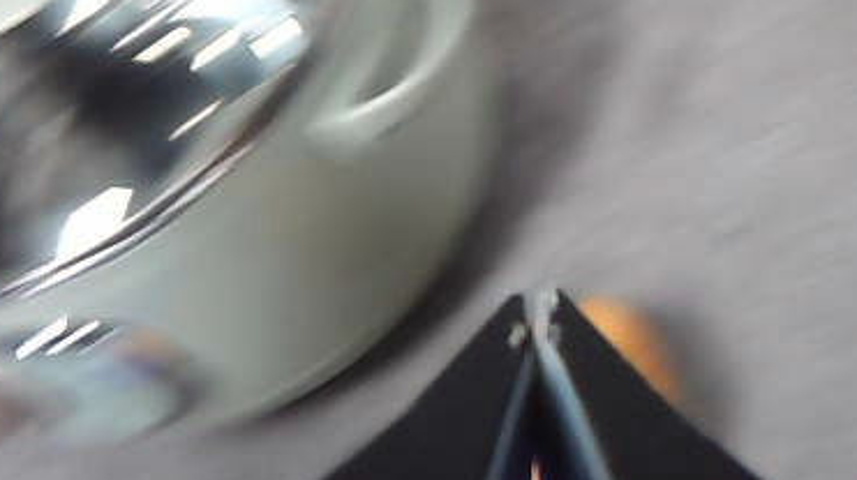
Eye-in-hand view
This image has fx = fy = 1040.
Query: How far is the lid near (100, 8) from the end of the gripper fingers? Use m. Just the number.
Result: 0.374
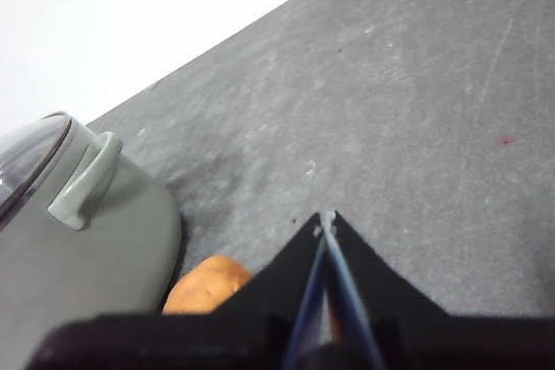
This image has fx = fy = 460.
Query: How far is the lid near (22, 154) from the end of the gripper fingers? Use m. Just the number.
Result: 0.390
